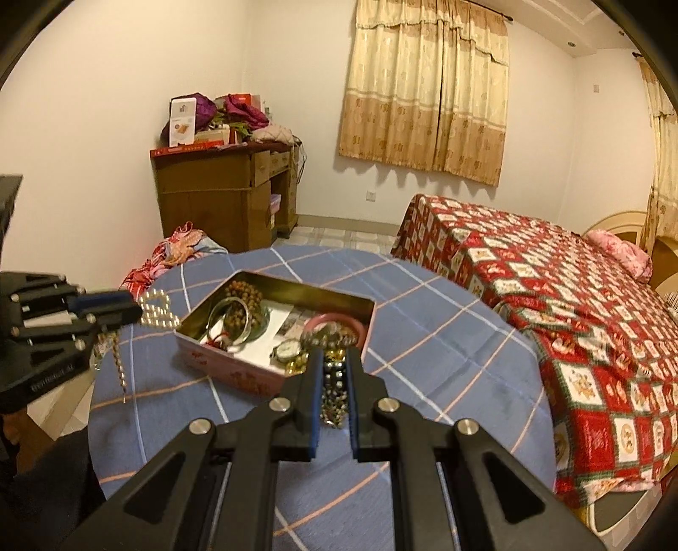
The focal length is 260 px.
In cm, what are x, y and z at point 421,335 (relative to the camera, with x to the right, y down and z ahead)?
(12.5, 6.3, 33.8)

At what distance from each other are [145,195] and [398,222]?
2084 mm

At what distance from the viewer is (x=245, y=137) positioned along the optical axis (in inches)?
52.89

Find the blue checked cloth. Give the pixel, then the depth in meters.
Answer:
[445,339], 0.329 meters

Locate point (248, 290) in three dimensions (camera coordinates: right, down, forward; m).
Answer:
(-0.110, 0.002, 0.333)

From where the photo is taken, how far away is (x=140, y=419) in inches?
7.06

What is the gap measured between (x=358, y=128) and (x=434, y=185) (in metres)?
0.85

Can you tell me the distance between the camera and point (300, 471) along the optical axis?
17.7 centimetres

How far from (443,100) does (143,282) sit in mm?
2474

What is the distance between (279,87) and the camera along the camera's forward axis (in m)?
1.73

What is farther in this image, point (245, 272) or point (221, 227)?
point (221, 227)

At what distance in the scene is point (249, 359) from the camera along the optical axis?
0.28 meters

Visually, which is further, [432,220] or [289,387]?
[432,220]

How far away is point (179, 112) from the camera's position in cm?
91.2

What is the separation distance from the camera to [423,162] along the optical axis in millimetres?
1943

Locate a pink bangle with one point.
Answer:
(335, 322)

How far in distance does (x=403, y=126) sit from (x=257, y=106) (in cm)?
118.5

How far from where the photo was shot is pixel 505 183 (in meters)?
1.95

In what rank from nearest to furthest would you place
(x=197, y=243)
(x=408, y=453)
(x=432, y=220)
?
(x=408, y=453) → (x=432, y=220) → (x=197, y=243)
